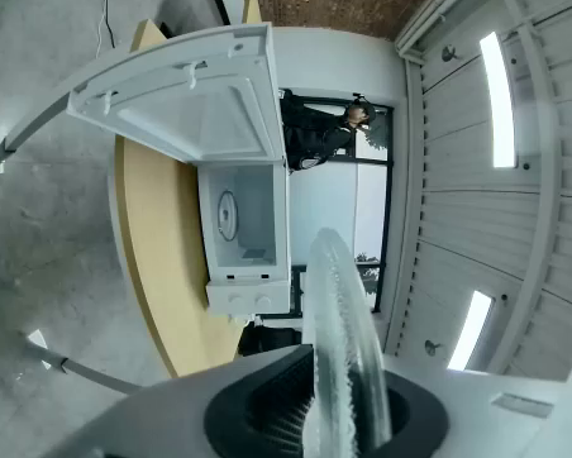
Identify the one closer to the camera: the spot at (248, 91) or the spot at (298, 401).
spot at (298, 401)

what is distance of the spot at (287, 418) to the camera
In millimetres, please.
67

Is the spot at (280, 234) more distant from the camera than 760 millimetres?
No

